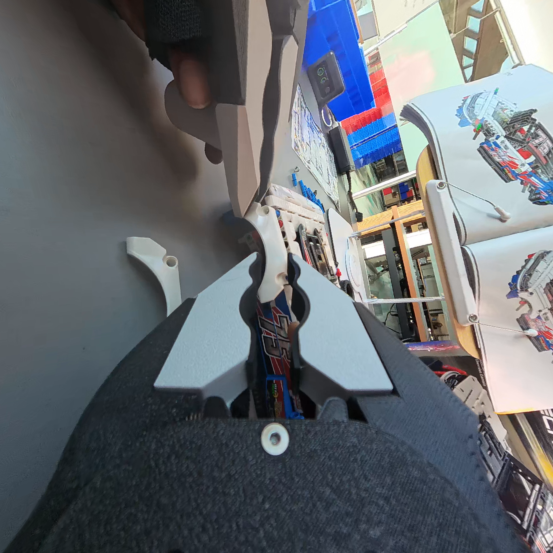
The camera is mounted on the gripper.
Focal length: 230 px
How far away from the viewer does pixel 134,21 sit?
126 millimeters
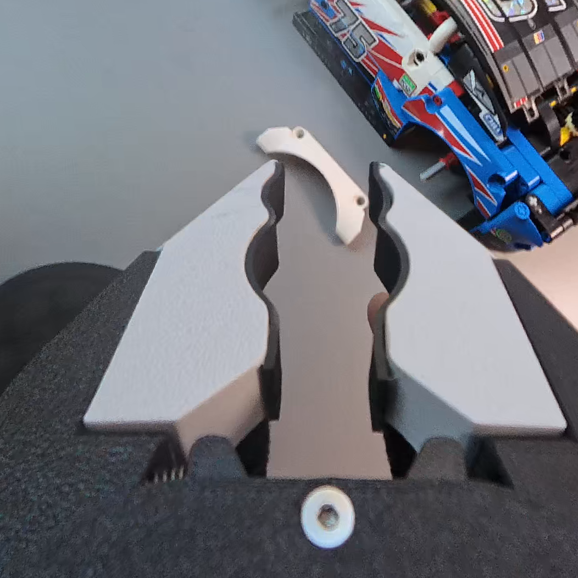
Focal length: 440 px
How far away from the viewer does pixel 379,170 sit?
121 millimeters
